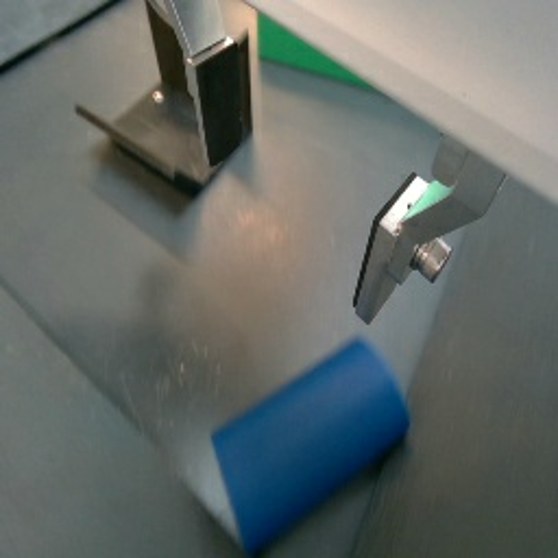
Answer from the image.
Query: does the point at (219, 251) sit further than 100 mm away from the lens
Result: yes
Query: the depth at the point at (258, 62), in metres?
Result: approximately 0.400 m
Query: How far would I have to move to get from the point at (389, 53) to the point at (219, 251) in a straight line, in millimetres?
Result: approximately 214 mm
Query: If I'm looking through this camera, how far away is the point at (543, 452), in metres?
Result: approximately 0.140 m
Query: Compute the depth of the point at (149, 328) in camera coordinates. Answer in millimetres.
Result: approximately 242 mm
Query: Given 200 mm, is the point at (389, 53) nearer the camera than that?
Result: yes
